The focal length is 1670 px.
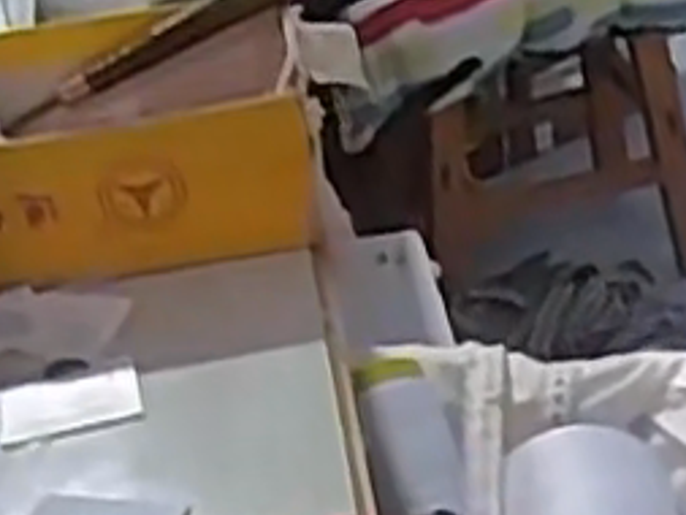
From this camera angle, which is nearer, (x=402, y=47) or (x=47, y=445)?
(x=47, y=445)

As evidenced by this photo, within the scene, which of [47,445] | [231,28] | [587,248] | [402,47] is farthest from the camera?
[587,248]

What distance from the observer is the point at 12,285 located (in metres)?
0.51

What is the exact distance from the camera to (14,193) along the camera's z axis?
0.49m

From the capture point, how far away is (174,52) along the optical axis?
56.1cm

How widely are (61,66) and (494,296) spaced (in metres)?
1.33

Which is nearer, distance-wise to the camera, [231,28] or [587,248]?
[231,28]

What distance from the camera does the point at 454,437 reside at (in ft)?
2.50

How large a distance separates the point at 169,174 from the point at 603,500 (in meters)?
0.30

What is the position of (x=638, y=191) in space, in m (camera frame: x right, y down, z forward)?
(0.351, -0.079, 2.011)

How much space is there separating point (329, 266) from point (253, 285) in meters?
0.02

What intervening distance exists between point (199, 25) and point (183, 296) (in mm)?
104

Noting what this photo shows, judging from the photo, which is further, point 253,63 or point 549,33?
point 549,33

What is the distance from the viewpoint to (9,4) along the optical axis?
64.1 cm

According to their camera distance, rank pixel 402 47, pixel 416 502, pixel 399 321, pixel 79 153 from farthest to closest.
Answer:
pixel 402 47 → pixel 399 321 → pixel 416 502 → pixel 79 153

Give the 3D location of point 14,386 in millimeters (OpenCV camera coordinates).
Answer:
(-92, 36, 464)

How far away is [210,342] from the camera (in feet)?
1.57

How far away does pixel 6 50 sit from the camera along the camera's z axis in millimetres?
557

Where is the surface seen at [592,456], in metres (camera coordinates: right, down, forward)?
(0.111, 0.089, 0.749)

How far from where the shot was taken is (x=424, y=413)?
2.521 ft

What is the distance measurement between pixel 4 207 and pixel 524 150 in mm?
1820

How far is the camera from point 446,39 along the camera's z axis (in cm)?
171.0

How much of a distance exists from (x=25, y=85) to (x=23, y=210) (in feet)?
0.26
